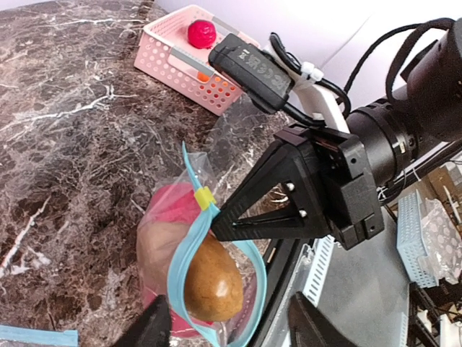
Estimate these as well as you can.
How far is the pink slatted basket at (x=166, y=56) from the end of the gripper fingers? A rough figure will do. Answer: around 0.39 m
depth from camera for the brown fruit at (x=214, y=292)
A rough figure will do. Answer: around 0.14 m
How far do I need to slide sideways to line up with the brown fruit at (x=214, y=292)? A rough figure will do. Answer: 0.01 m to the left
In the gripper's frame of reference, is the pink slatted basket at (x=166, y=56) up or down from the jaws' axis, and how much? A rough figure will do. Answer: 0.12 m up
